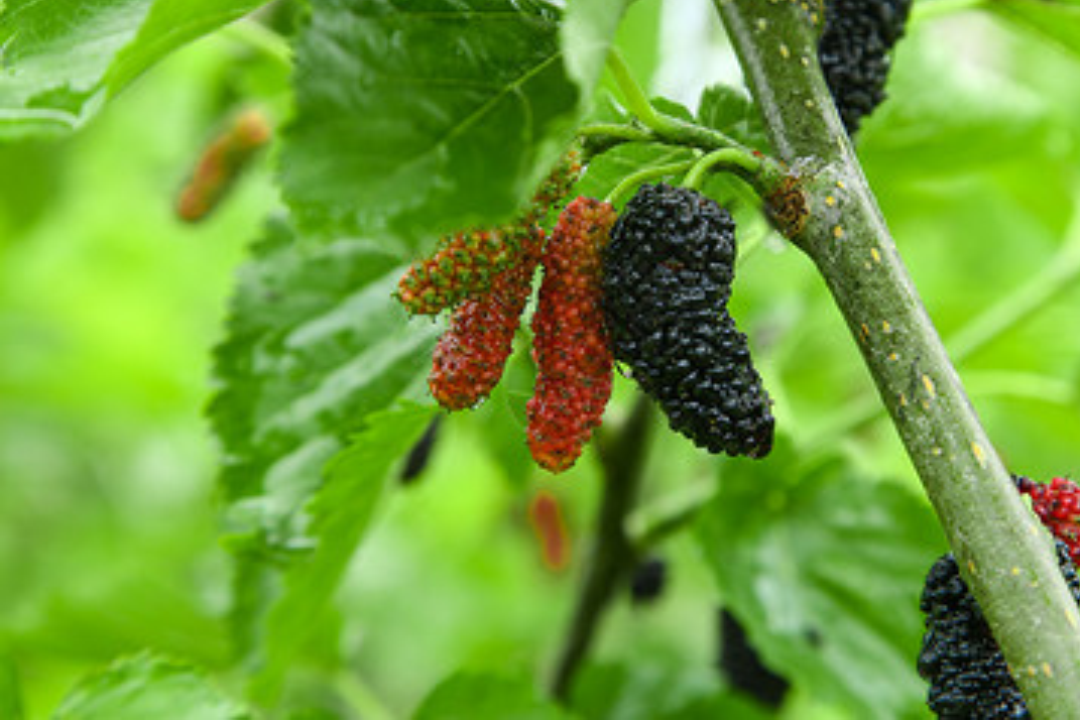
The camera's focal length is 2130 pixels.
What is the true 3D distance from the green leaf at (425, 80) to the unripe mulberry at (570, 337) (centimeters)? About 2.6 cm.
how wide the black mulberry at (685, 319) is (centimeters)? The black mulberry at (685, 319): about 1.1 cm.
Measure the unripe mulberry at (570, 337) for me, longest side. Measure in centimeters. Looks like 2.4 cm.
